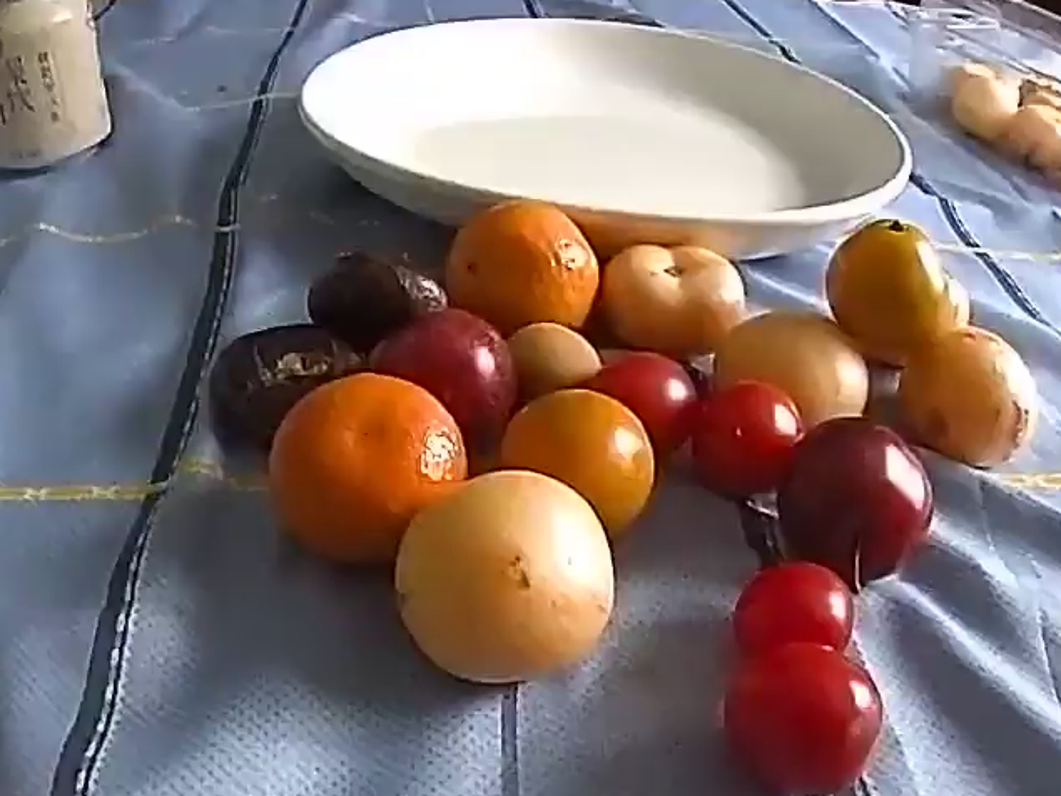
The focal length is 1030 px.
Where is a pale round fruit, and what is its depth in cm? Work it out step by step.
Position in the image: (503, 574)
Endpoints: (397, 603), (611, 550)
Size in the image = sqrt((611 - 397)^2 + (603 - 550)^2) = 220 px
Actual size ≈ 4.6 cm
Depth = focal length * actual size / size in the image = 1030 * 4.6 / 220 = 21.5 cm
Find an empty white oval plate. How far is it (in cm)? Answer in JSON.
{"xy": [605, 127], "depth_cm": 44.6}
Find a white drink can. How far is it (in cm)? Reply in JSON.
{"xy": [37, 69], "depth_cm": 40.7}
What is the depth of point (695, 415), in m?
0.264
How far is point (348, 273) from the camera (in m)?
0.289
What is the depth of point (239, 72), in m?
0.537
